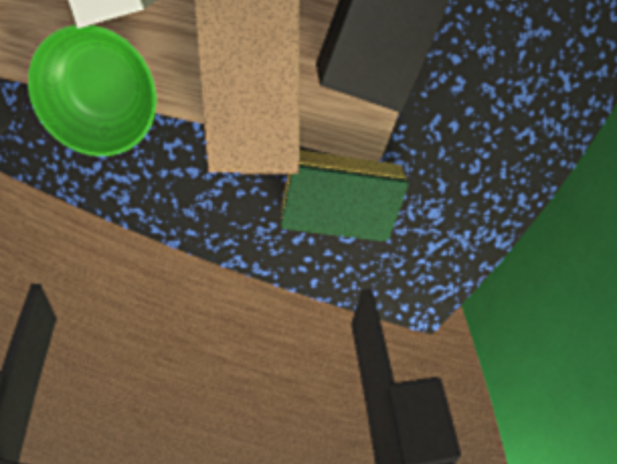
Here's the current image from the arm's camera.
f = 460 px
**Question:** The sponge @ (342, 197): how much farther than the box @ (249, 67)?
**Answer:** With the box @ (249, 67) set to zero depth, the sponge @ (342, 197) sits at 3.7in.

**Question:** Judging by depth only, is the spot at pixel (1, 191) nearer to the viewer than the spot at pixel (162, 379)? (Y/N)
**Answer:** Y.

**Question:** What distance is the bowl @ (92, 90) from the camera at?
**Answer:** Judging by eye, the bowl @ (92, 90) is 13.6in from the camera.

